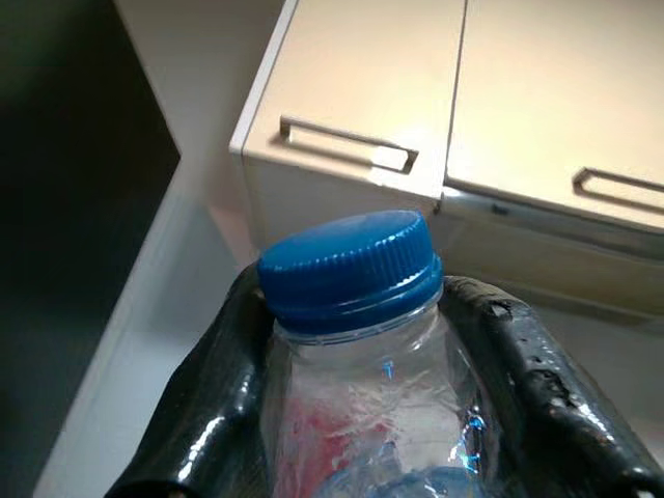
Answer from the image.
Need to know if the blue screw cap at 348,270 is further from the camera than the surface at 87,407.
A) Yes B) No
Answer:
B
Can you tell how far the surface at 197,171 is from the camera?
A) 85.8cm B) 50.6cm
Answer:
A
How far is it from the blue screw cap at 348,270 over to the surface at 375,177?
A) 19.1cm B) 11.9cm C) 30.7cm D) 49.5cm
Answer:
D
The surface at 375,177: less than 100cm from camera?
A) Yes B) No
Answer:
A
